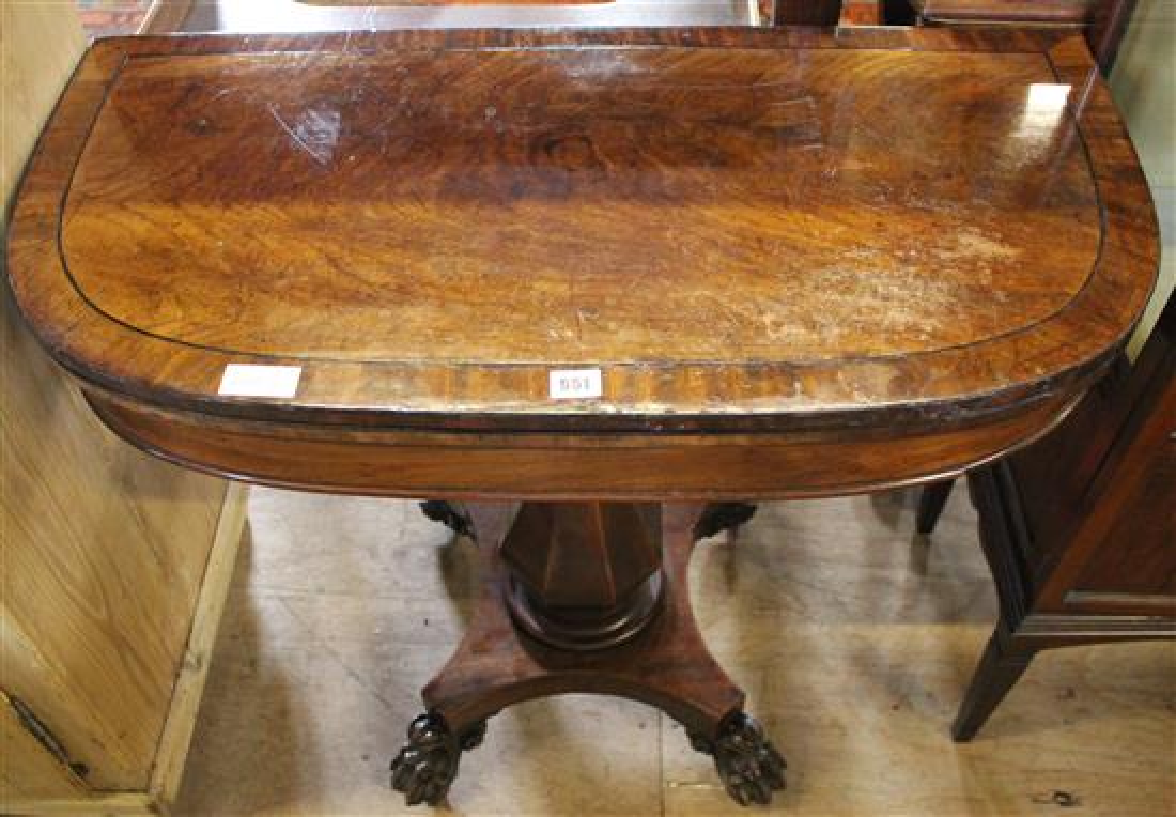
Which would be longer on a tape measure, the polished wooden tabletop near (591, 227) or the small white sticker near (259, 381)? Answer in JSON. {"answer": "polished wooden tabletop"}
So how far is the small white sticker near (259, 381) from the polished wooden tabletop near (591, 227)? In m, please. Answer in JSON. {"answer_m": 0.29}
